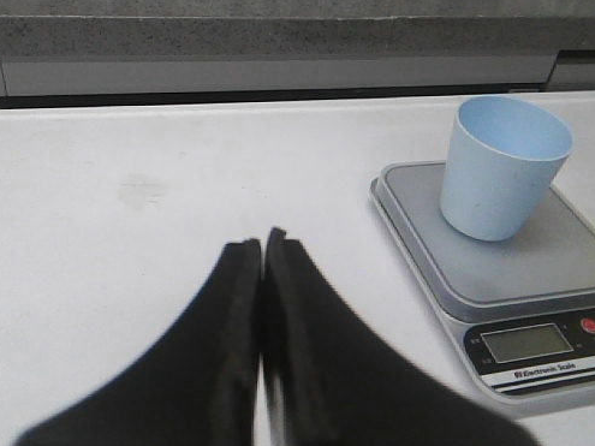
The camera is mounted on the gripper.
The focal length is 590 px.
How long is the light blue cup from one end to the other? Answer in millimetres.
99
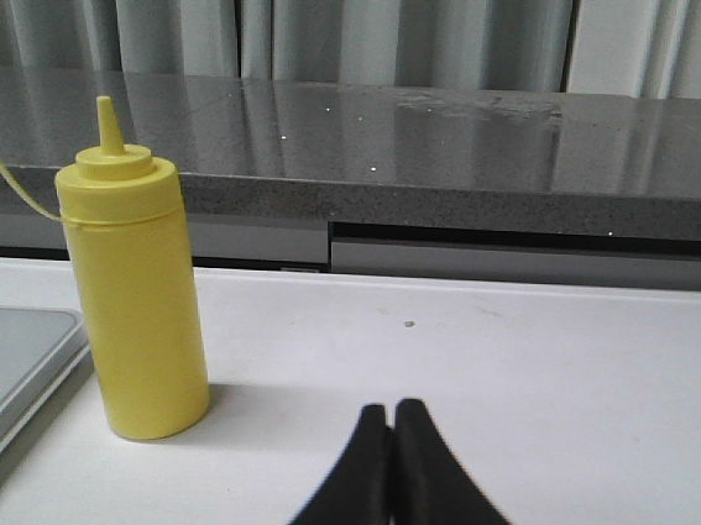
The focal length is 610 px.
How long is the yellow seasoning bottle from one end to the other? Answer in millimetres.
197
